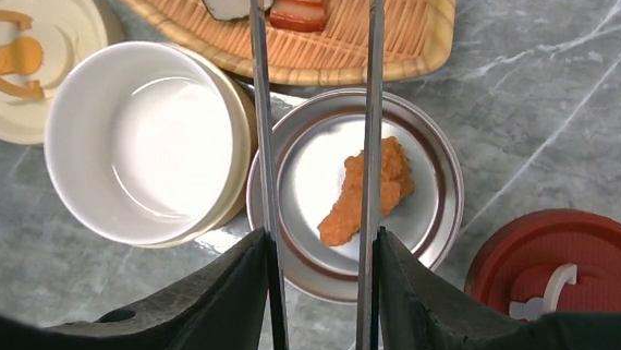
Operator: How far does the arm still need to advance before the fingertips are even with the red round lid at [601, 253]?
A. 7.3 cm
B. 3.1 cm
C. 4.7 cm
D. 11.3 cm
Robot: C
Operator: Find the left/right offset of the red round lid at [601, 253] relative to the tips of the gripper.
A. left: 15.8 cm
B. right: 15.8 cm
Robot: B
